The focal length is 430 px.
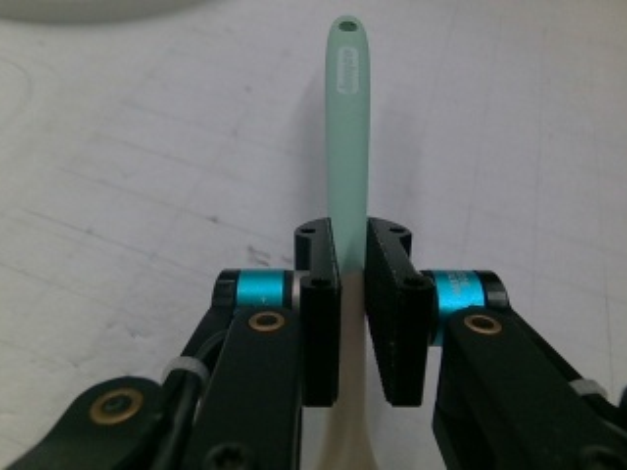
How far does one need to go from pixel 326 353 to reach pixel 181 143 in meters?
0.110

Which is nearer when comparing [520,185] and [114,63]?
[520,185]

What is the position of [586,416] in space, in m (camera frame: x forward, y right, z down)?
(0.051, 0.033, 0.022)

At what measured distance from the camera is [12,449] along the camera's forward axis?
0.099 metres

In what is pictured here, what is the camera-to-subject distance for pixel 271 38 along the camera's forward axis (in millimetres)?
202

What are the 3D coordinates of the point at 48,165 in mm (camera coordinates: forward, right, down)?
(147, -94, -25)

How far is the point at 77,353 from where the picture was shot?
4.43 inches

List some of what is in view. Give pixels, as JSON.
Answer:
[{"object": "handle", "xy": [345, 118]}]

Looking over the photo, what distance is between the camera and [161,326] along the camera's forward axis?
0.390ft

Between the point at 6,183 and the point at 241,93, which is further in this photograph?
the point at 241,93

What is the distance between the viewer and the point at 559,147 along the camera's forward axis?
0.575 ft

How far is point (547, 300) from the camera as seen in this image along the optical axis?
0.443ft

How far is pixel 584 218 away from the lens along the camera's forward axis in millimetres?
155

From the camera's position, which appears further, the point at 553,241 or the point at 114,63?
the point at 114,63

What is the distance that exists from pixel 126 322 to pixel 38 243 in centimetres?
4.1

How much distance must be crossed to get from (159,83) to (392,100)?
10.0 centimetres

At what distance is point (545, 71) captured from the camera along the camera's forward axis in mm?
205

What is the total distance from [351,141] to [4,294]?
0.107m
